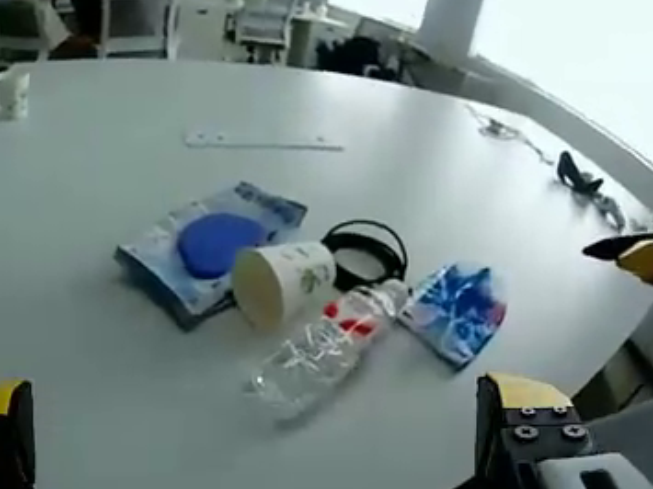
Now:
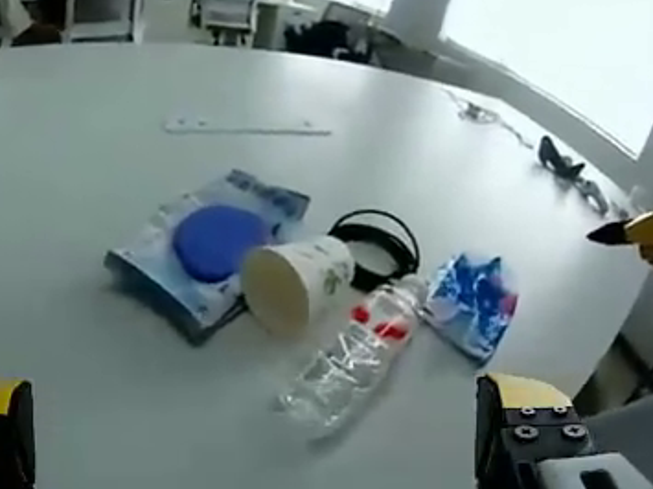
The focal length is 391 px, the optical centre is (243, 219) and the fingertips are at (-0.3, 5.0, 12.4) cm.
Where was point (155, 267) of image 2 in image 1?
[158, 264]
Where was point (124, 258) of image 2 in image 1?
[130, 254]
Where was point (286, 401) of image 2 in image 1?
[256, 383]
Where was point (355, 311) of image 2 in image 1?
[328, 308]
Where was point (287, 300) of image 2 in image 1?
[266, 296]
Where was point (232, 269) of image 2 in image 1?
[226, 268]
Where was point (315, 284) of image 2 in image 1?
[291, 281]
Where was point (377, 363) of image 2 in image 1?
[339, 355]
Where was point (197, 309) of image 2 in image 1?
[189, 301]
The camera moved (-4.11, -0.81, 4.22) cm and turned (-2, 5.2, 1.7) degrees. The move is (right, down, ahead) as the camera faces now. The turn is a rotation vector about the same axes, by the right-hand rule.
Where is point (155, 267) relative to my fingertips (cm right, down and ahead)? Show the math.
Same point in image 1: (158, 264)
Lens distortion: small
Without the rotation = (158, 264) rotated by (2, -5.2, -1.7) degrees = (122, 254)
Parallax in x = 122 - 155 = -33 px
Pixels from centre = 122 - 243 = -121 px
Depth = (focal length * move right - pixels from centre * move ahead) / parallax = (391 * (-4.11) - (-121) * 4.22) / (-33) = (-1607.01 - (-510.62)) / (-33) = -1096.39 / (-33) = 33.2 cm
Right of the camera: about -7.6 cm
Down from the camera: about 4.2 cm
Offset = (right, down, depth) - fingertips = (-7.6, 4.2, 33.2) - (-0.3, 5.0, 12.4) = (-7.3, -0.8, 20.8) cm
Between the fingers? no
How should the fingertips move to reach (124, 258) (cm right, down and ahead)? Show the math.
Same point in image 1: (130, 254)
Lens distortion: small
Without the rotation = (130, 254) rotated by (2, -5.2, -1.7) degrees = (92, 245)
Parallax in x = 92 - 124 = -32 px
Pixels from centre = 92 - 243 = -151 px
Depth = (focal length * move right - pixels from centre * move ahead) / parallax = (391 * (-4.11) - (-151) * 4.22) / (-32) = (-1607.01 - (-637.22)) / (-32) = -969.79 / (-32) = 30.3 cm
Right of the camera: about -9.6 cm
Down from the camera: about 3.1 cm
Offset = (right, down, depth) - fingertips = (-9.6, 3.1, 30.3) - (-0.3, 5.0, 12.4) = (-9.3, -1.9, 17.9) cm
Between the fingers? no
